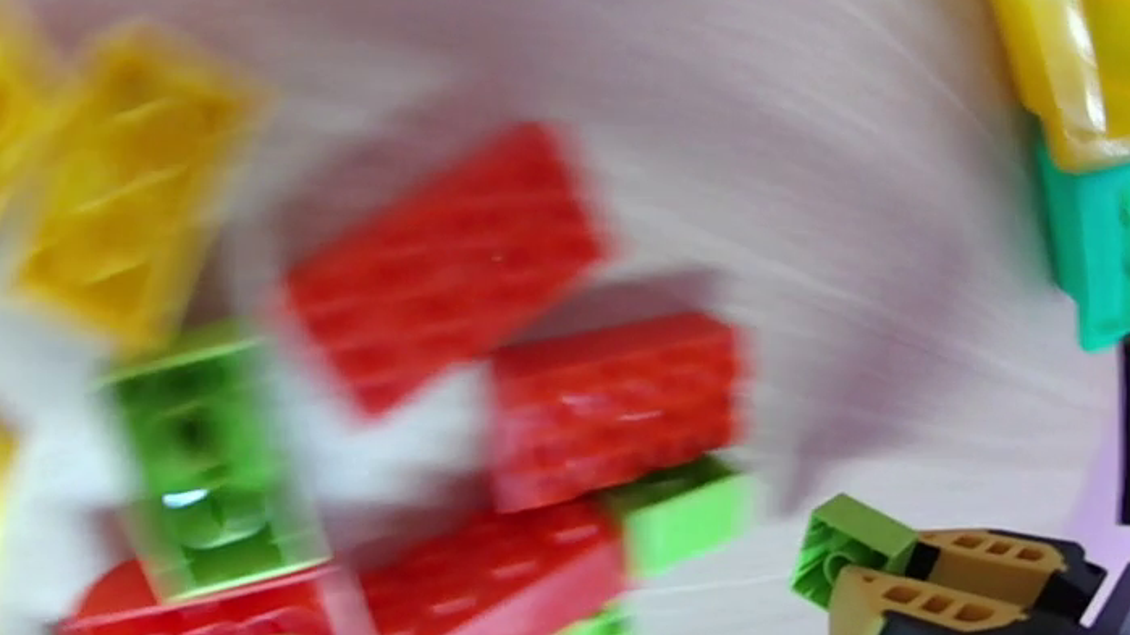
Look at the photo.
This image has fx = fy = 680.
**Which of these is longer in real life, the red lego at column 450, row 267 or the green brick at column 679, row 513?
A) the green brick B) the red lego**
B)

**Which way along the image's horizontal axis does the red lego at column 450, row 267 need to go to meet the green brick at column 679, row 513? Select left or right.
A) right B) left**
A)

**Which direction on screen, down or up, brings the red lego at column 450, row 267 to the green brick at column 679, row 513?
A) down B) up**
A)

